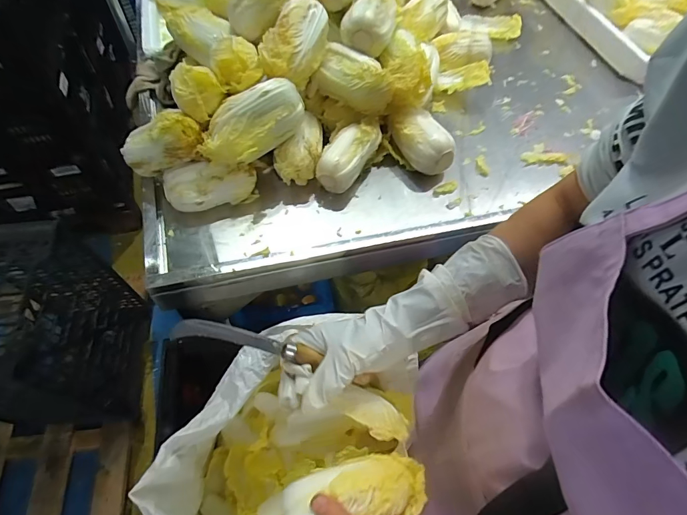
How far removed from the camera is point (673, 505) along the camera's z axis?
168 millimetres

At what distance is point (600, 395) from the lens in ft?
0.593

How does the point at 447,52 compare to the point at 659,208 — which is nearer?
the point at 659,208

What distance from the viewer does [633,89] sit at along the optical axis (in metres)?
0.831

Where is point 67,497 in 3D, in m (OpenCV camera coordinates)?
(-0.735, 0.640, 0.965)

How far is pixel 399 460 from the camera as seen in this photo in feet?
1.202

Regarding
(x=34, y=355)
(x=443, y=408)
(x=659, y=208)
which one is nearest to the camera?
(x=659, y=208)

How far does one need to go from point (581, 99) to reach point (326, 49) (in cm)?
54.0

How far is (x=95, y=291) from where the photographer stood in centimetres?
98.0

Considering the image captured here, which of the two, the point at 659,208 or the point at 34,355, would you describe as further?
the point at 34,355

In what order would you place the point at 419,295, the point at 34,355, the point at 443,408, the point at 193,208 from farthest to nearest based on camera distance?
the point at 34,355 > the point at 193,208 > the point at 443,408 > the point at 419,295

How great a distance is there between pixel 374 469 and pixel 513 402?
0.137 metres

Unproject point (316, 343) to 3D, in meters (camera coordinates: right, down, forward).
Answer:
(-0.028, 0.089, 0.390)

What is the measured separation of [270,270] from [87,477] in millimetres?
965

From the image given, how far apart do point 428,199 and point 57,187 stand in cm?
122.6

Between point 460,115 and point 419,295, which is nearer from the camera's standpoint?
point 419,295

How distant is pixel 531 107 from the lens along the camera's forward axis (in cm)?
79.1

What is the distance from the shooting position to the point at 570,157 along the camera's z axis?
0.705 meters

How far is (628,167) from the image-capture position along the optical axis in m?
0.262

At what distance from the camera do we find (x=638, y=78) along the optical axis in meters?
0.847

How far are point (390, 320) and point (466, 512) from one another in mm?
205

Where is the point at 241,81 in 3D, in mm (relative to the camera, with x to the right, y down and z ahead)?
(-143, -243, 549)

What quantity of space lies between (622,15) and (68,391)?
144.1cm
